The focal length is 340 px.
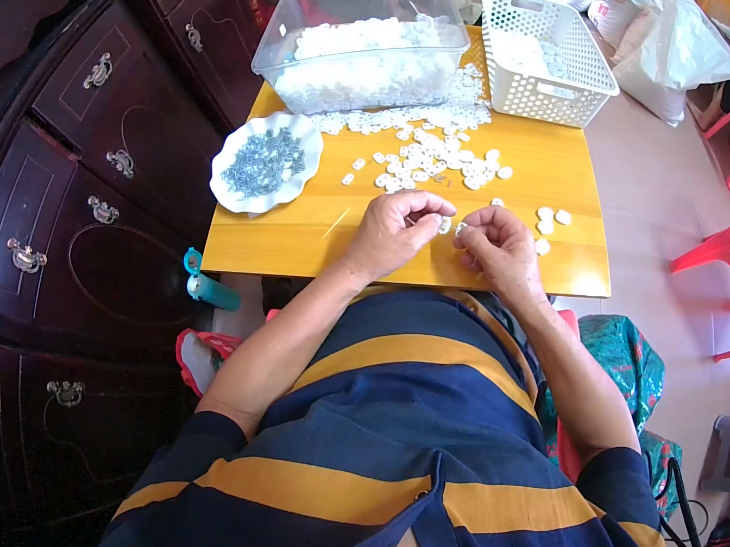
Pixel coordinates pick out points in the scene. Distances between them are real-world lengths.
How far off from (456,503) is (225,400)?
0.256 m

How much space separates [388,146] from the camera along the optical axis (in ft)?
1.566

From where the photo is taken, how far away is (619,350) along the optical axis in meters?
0.549

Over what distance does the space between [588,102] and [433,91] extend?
9.72 inches

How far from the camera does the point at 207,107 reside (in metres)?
0.740

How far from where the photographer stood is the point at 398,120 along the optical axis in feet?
1.599

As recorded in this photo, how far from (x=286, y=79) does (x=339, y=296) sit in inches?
14.13

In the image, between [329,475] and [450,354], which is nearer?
[329,475]

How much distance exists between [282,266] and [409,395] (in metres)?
0.257

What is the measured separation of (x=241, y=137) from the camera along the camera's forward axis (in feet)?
1.654

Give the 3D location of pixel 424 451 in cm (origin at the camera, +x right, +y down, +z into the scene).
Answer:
(4.1, 13.0, 21.7)

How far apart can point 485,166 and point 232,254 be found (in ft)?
1.270

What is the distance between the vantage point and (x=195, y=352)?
79.0cm

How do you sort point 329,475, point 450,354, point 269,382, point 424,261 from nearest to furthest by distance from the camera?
1. point 329,475
2. point 450,354
3. point 269,382
4. point 424,261

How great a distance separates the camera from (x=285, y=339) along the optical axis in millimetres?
347

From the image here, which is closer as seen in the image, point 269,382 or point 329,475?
point 329,475

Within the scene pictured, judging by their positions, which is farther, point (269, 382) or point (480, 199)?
point (480, 199)

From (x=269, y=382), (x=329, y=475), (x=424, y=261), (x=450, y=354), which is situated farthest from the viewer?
(x=424, y=261)

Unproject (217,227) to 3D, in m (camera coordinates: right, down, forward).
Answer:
(-0.230, -0.072, 0.481)

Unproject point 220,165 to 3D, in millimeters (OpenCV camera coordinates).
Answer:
(-238, -176, 492)

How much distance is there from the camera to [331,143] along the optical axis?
1.634 ft

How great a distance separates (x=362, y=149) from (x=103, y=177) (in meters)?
0.526

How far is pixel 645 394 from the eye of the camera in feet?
1.636
